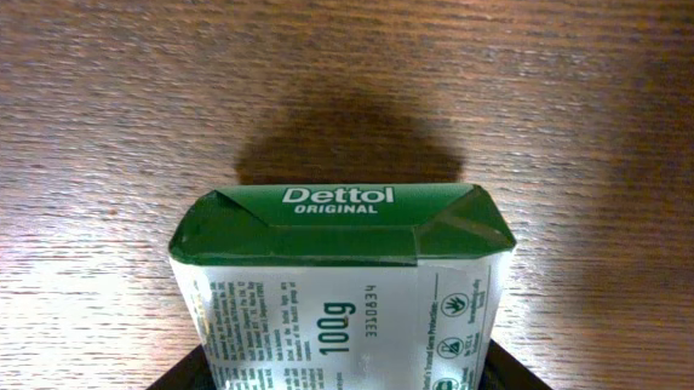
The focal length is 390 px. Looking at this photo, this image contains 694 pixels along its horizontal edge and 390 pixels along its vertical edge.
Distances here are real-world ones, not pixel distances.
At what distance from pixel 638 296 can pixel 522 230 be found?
37mm

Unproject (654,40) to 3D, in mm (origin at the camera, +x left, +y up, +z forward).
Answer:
(-55, 28, 70)

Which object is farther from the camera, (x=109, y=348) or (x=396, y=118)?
(x=109, y=348)

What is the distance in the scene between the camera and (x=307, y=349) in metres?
0.068

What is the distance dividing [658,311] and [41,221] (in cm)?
15.1

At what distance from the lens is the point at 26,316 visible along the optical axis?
0.342 feet

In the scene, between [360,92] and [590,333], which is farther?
[590,333]

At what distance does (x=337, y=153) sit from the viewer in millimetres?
81

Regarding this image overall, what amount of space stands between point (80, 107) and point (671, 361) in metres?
0.157

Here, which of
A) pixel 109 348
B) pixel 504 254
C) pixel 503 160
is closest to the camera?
pixel 504 254

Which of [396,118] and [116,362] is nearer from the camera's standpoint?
[396,118]

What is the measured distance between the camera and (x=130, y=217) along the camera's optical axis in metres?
0.090

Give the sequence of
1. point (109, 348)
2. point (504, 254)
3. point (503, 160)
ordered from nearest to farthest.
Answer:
point (504, 254) → point (503, 160) → point (109, 348)

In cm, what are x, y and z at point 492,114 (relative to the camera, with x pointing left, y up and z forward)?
(-2.8, 1.6, 7.7)

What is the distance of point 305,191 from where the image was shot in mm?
75

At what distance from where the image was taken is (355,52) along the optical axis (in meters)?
0.073

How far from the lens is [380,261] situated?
6.0 cm

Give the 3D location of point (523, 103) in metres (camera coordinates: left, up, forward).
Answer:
(-0.034, 0.018, 0.075)

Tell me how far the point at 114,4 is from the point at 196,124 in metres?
0.025

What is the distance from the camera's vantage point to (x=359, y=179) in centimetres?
8.3

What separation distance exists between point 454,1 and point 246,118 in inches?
1.74

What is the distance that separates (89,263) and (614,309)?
13.1 cm

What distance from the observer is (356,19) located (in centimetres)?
7.0
